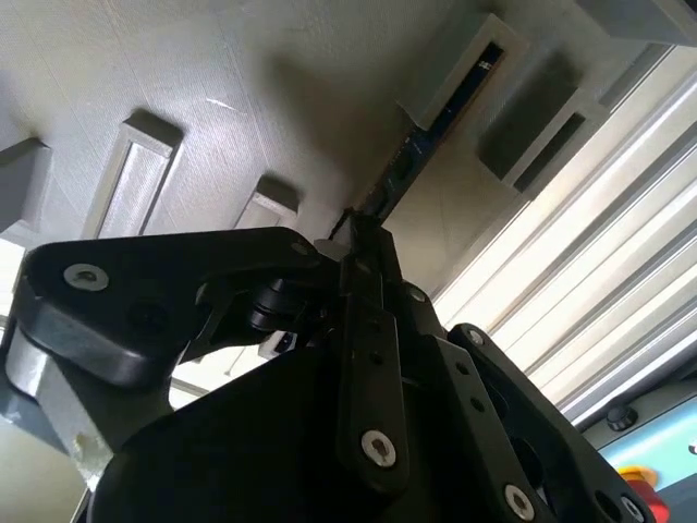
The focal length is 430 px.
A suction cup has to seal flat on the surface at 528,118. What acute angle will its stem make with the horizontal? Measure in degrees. 3
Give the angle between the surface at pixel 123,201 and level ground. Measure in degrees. 13
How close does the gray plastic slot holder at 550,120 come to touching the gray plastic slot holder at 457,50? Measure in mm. 20
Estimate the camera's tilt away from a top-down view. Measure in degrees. 33
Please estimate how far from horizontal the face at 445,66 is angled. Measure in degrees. 90
